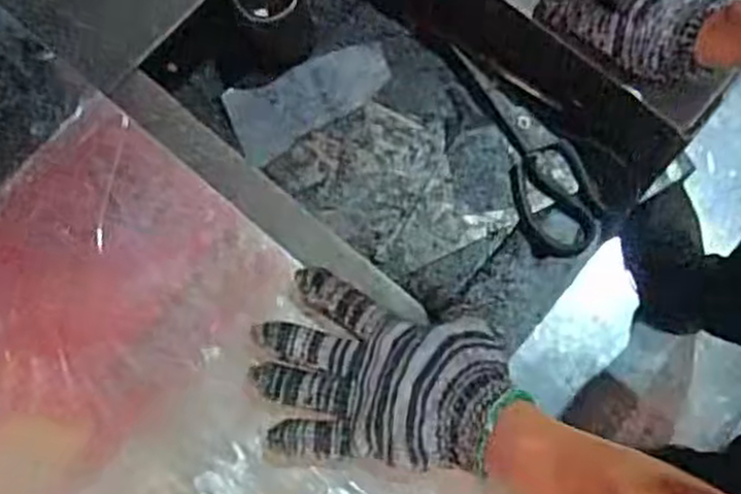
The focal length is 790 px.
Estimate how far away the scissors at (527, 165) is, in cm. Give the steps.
Opposite edges: (453, 47), (551, 257)
Real size across the line of sight ≈ 20.6 cm
Apparent size = sqrt((551 - 453)^2 + (257 - 47)^2) = 232 px
Depth = focal length * real size / apparent size = 790 * 20.6 / 232 = 70.1 cm
